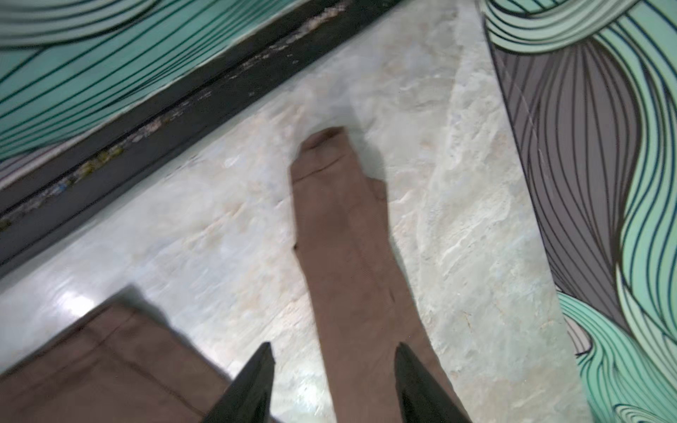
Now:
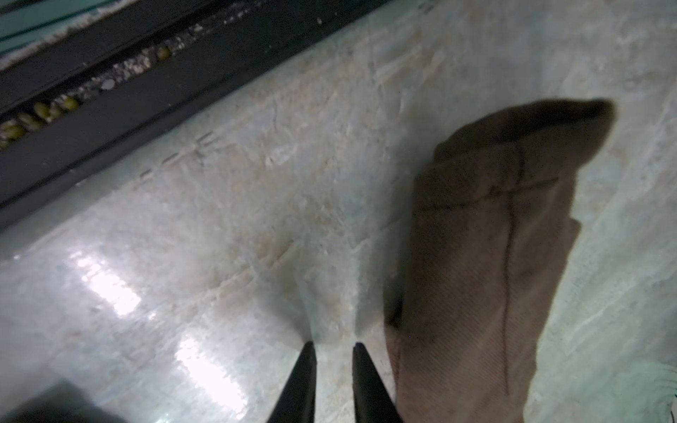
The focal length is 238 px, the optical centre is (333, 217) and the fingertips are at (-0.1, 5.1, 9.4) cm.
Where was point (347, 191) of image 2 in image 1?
[266, 177]
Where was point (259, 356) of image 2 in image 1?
[231, 269]
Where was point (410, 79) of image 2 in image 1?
[289, 121]
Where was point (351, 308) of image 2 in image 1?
[280, 240]
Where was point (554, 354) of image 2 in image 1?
[434, 275]
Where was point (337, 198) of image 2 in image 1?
[261, 180]
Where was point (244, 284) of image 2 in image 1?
[219, 228]
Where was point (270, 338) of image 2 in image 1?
[235, 259]
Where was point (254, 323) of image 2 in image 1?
[226, 250]
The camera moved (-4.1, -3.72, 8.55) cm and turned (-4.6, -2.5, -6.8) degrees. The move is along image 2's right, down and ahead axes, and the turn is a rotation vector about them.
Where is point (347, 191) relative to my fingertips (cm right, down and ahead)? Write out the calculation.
Match in image 1: (266, 177)
Lens distortion: small
Without the rotation = (266, 177) rotated by (4.6, 2.5, 6.8) degrees = (282, 150)
Shift in x = 282 − 347 = -65 px
Pixels from centre = 282 − 333 = -51 px
Depth = (focal length × move right − pixels from centre × move ahead) ÷ shift = (238 × (-4.1) − (-51) × 8.55) ÷ (-65) = (-975.8 − (-436.05)) ÷ (-65) = -539.75 ÷ (-65) = 8.3 cm
Right of the camera = (x − centre x) × depth ÷ focal length = (347 − 333) × 8.3 ÷ 238 = 0.5 cm
Down from the camera = (y − centre y) × depth ÷ focal length = (191 − 217) × 8.3 ÷ 238 = -0.9 cm
From the fingertips = (right, down, depth) − fingertips = (0.5, -0.9, 8.3) − (-0.1, 5.1, 9.4) = (0.6, -6.0, -1.1) cm
Between the fingers? no
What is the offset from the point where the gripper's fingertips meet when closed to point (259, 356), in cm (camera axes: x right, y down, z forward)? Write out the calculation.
Match in image 1: (231, 269)
Lens distortion: small
Without the rotation = (231, 269) rotated by (4.6, 2.5, 6.8) degrees = (240, 237)
Shift in y = 237 − 356 = -119 px
Pixels from centre = 237 − 217 = 20 px
Depth = (focal length × move down − pixels from centre × move ahead) ÷ shift = (238 × (-3.72) − 20 × 8.55) ÷ (-119) = (-885.36 − 171) ÷ (-119) = -1056.36 ÷ (-119) = 8.9 cm
Right of the camera ≈ -2.8 cm
Down from the camera ≈ 4.9 cm
From the fingertips = (right, down, depth) − fingertips = (-2.8, 4.9, 8.9) − (-0.1, 5.1, 9.4) = (-2.7, -0.2, -0.5) cm
Between the fingers? maybe
